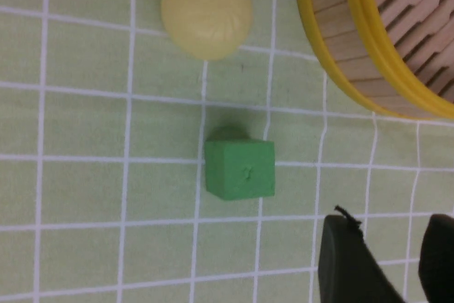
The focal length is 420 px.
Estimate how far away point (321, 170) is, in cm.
32.1
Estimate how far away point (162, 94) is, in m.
0.268
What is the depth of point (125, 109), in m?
0.259
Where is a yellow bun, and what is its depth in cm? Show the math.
Pixel: (207, 17)
Endpoints: (162, 15), (252, 15)
Apparent size = 252 - 162 = 90 px
True size ~ 5.5 cm
Depth = focal length * true size / apparent size = 420 * 5.5 / 90 = 25.7 cm
